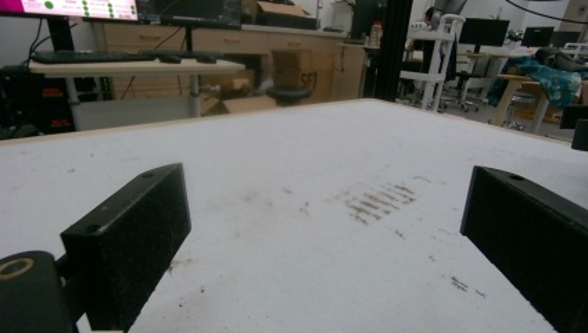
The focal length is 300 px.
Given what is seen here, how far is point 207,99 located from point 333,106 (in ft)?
6.357

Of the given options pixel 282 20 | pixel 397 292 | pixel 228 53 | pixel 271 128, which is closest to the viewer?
pixel 397 292

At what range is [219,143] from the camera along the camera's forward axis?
0.317 m

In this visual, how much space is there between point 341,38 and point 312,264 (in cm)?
338.9

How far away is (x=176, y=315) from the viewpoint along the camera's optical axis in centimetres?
12.4

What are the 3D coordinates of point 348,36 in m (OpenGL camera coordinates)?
(0.532, 1.294, -2.970)

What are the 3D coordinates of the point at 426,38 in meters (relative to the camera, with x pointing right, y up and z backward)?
(1.109, 1.092, -2.526)

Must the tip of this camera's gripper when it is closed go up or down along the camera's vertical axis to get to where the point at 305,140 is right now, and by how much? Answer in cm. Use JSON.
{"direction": "up", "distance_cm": 3.8}

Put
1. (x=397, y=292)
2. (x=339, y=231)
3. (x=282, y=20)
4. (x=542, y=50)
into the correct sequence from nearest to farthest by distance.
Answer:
(x=397, y=292), (x=339, y=231), (x=542, y=50), (x=282, y=20)

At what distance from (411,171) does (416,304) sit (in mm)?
164

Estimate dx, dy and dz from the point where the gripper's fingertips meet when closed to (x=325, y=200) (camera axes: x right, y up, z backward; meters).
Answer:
(0.013, -0.017, -0.107)

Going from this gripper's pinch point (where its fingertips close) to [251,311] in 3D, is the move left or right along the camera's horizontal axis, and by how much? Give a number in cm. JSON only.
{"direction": "left", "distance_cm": 2.8}

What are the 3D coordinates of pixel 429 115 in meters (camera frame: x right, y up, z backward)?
(0.227, 0.088, -0.507)

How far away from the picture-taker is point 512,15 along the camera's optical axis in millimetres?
4604

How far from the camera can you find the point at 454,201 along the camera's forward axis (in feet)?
0.754

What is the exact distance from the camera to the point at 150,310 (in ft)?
0.412

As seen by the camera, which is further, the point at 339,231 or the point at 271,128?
the point at 271,128

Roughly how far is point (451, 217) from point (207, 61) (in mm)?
1427

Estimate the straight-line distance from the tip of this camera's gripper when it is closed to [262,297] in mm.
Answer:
60

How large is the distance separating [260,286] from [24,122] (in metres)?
2.810

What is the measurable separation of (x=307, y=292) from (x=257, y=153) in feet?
0.588

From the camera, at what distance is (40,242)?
0.159 metres

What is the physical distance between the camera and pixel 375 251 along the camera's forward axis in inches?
6.69

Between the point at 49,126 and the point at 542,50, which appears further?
the point at 49,126

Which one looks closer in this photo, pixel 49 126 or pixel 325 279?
pixel 325 279

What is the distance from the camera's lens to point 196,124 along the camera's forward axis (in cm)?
37.9

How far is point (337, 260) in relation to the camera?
161 mm
